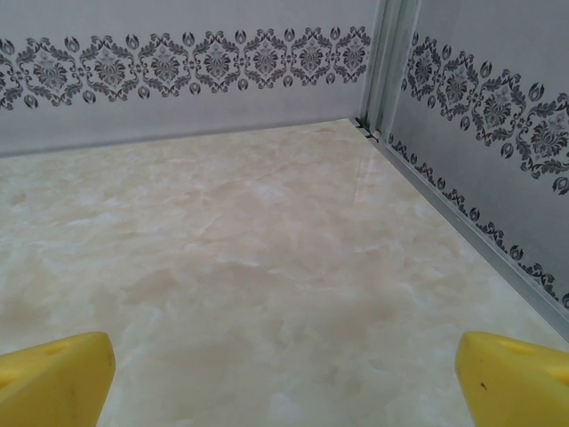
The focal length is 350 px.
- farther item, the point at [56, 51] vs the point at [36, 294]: the point at [56, 51]
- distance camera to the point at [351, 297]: 30.7 centimetres
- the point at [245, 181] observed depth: 44.0 centimetres
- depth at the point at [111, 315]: 28.2 centimetres
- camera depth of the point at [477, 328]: 28.5 centimetres
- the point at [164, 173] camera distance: 44.8 centimetres
